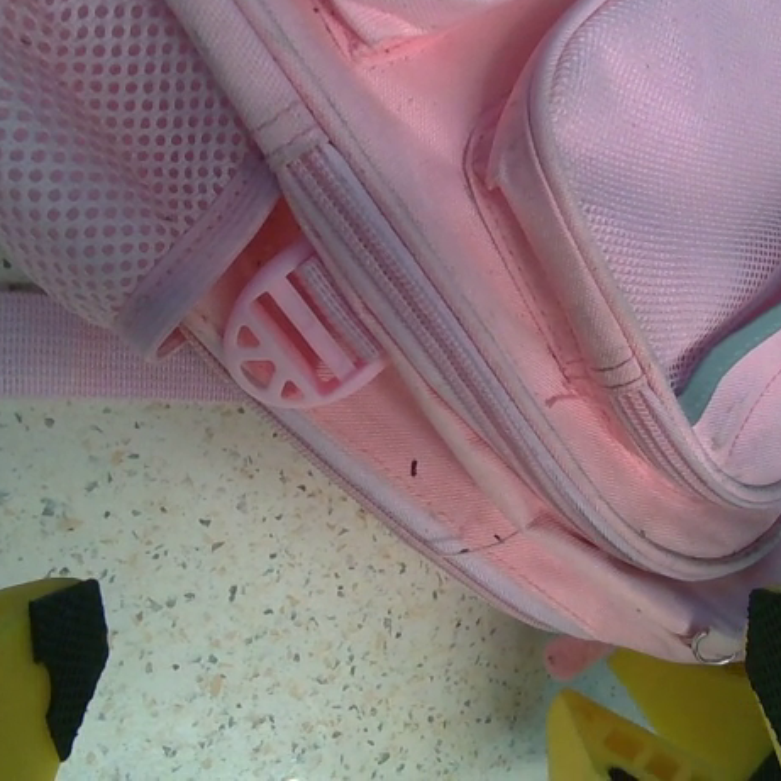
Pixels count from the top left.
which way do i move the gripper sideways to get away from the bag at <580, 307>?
Left.

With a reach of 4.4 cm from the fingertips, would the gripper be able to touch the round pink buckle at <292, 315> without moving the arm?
No.

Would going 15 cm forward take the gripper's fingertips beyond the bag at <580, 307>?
Yes.

